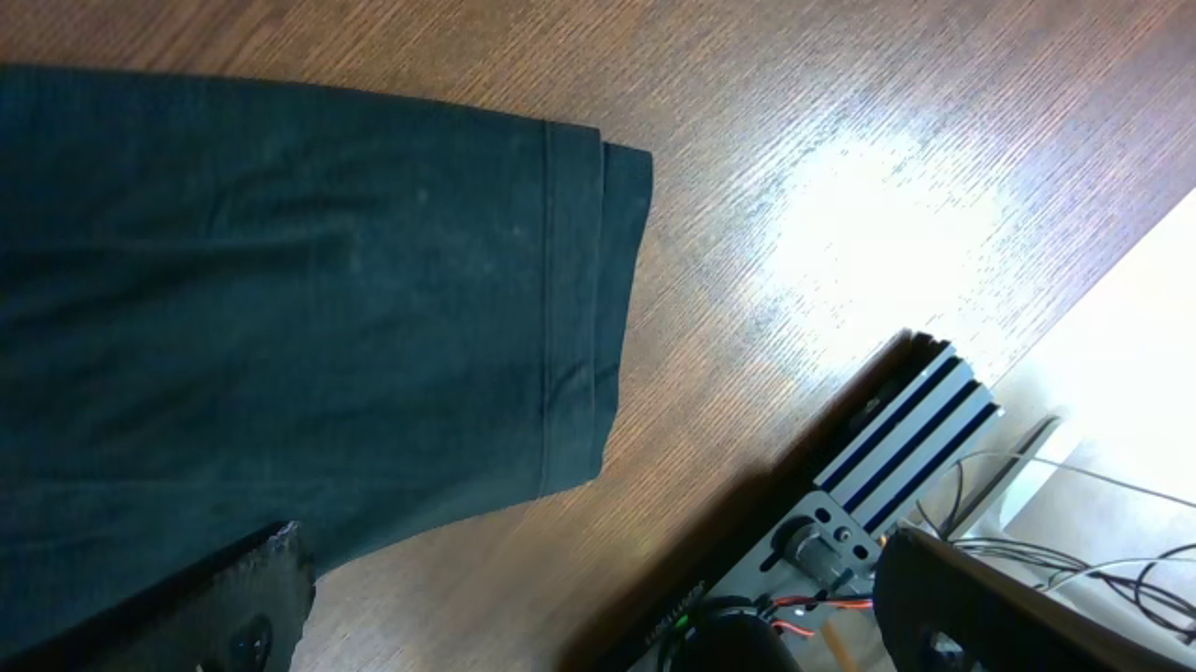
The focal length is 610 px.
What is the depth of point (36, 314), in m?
0.244
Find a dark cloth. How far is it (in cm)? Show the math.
Position in the image: (318, 264)
Edges: (326, 88), (326, 570)
Size in the image = 570 − 88 = 482 px
Physical size ≈ 21.5 cm
Depth = focal length × physical size ÷ size in the image = 610 × 21.5 ÷ 482 = 27.2 cm
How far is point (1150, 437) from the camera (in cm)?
126.9
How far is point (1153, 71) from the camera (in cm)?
31.9
